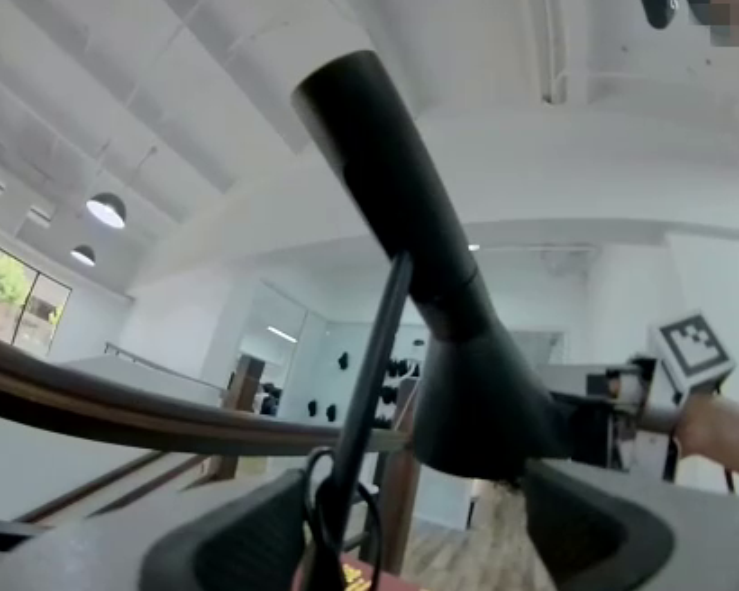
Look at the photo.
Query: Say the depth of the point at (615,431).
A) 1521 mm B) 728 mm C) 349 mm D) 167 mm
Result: D) 167 mm
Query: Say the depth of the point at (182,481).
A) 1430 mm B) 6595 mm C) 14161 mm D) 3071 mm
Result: A) 1430 mm
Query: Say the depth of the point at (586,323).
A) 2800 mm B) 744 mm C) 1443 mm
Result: A) 2800 mm
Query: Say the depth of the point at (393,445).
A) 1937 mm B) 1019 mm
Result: B) 1019 mm
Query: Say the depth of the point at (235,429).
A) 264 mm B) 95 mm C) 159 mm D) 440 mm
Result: D) 440 mm
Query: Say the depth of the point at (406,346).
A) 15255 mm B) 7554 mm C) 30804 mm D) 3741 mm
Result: D) 3741 mm
